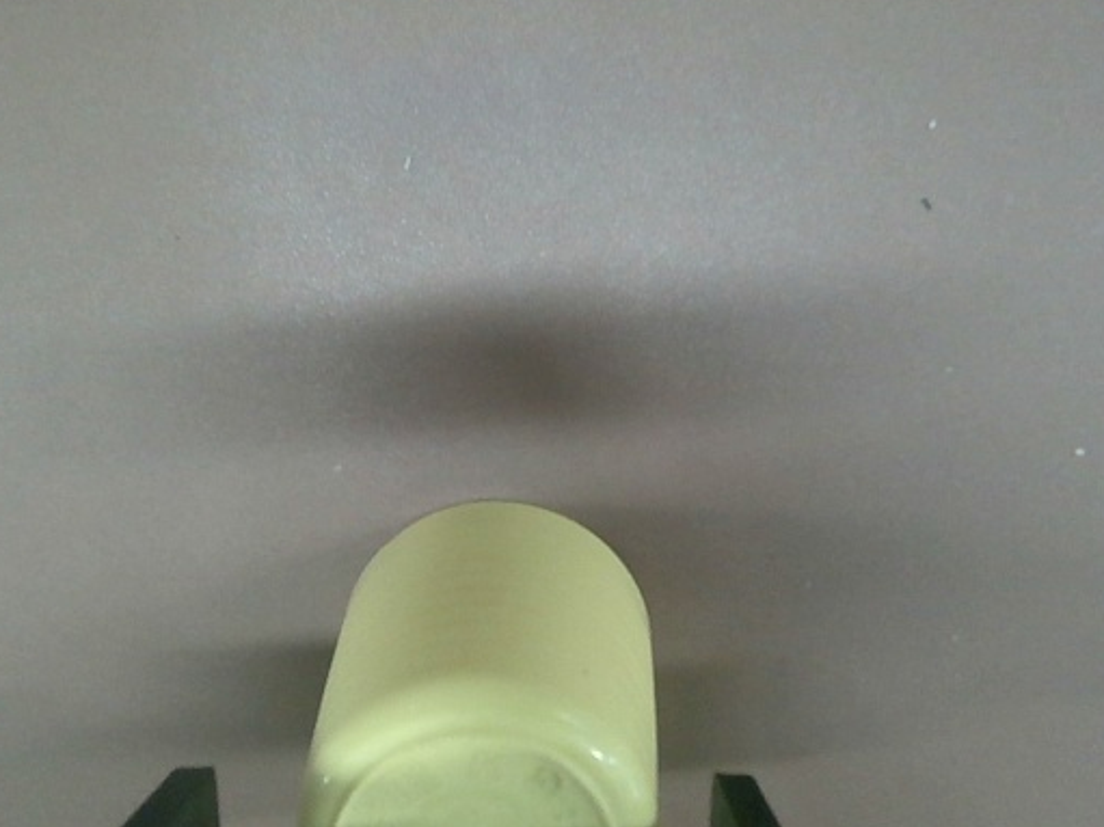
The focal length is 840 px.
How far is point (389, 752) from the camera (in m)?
0.12
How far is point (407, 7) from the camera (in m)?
0.18
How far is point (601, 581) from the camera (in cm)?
17.3
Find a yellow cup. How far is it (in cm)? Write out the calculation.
Position in the image: (482, 789)
Edges: (312, 751), (655, 751)
Apparent size = 655 - 312 = 343 px
Actual size: about 5.2 cm
Depth = focal length * actual size / apparent size = 840 * 5.2 / 343 = 12.7 cm
